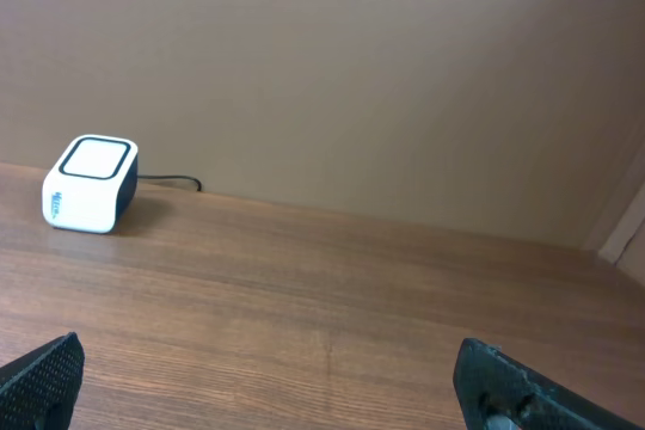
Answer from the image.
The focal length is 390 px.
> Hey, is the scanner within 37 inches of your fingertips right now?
Yes.
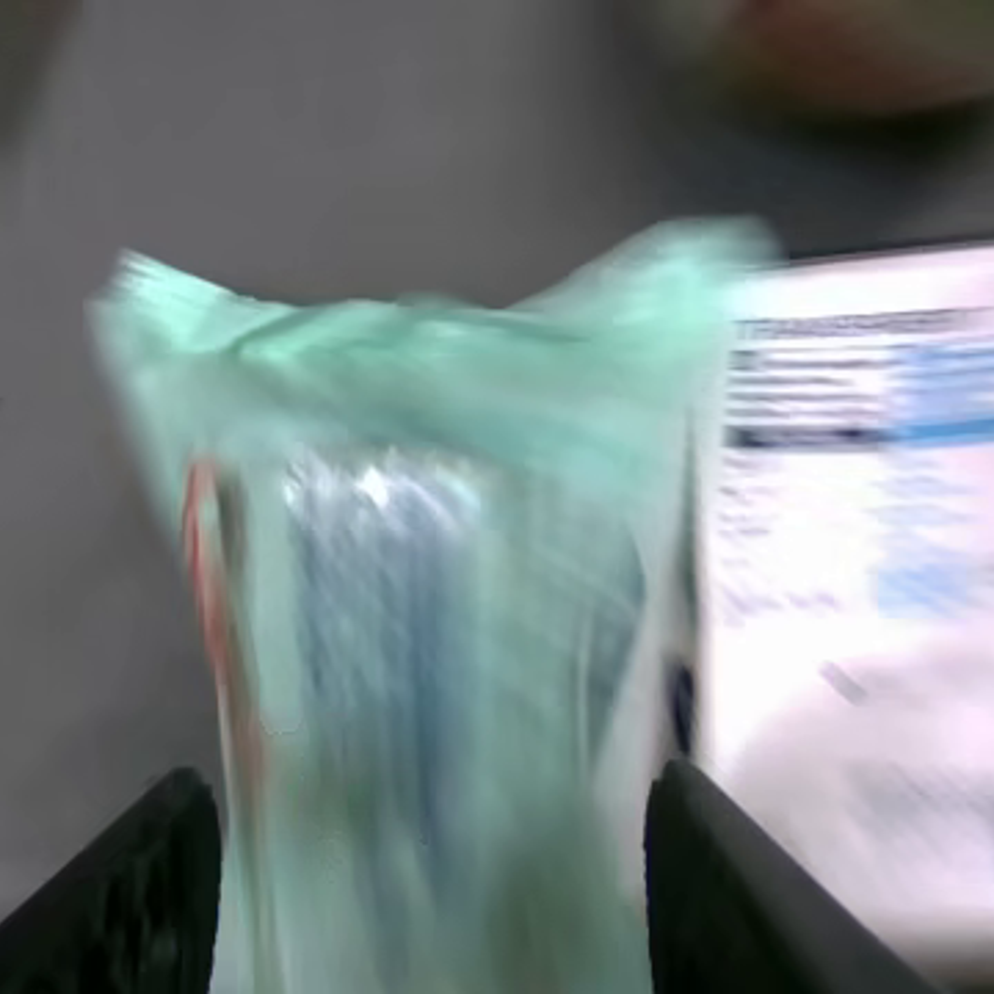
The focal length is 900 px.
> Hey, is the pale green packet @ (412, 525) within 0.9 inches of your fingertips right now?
No.
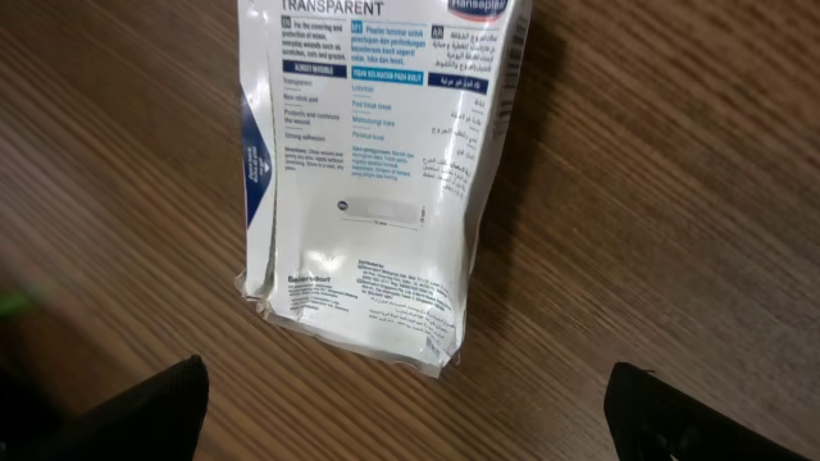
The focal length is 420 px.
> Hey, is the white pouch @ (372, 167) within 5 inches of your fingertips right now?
Yes.
